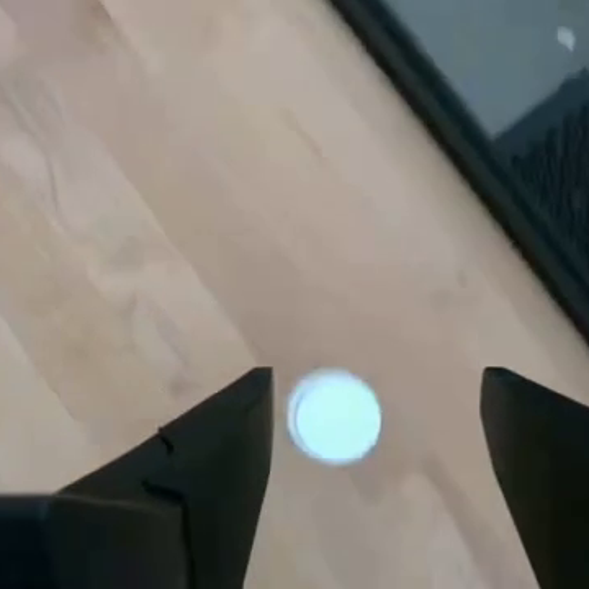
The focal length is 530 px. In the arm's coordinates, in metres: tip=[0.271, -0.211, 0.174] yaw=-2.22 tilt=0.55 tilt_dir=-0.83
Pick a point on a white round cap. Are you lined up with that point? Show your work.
White round cap: pixel (334, 416)
Spot straight below the gripper: (321, 387)
Offset right in the image ≈ 0.005 m
Offset up in the image ≈ -0.011 m
Image right, in the arm's axes = (cos(yaw), sin(yaw)) = (cos(-2.22), sin(-2.22)) = (-0.605, -0.797)
Image up, in the arm's axes = (-sin(yaw), cos(yaw)) = (0.797, -0.605)
Move = offset right × image right + offset up × image up = 0.005 × (-0.605, -0.797) + (-0.011) × (0.797, -0.605) = (-0.012, 0.003) m
Target = tip + move = (0.271, -0.211) + (-0.012, 0.003) = (0.259, -0.208) m
Distance to move = √((-0.012)² + 0.003²) = 0.012 m
Lined up (within 0.02 m)? 0.012 < 0.02, so yes
